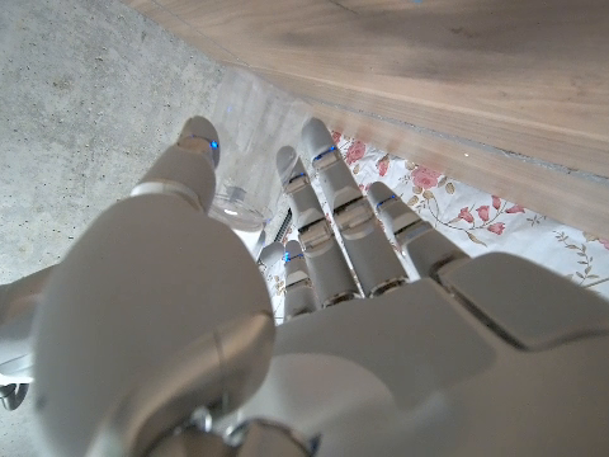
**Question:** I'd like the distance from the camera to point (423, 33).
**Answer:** 155 millimetres

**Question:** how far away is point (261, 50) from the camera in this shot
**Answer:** 353 millimetres

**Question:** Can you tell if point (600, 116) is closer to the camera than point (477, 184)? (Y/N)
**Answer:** Y

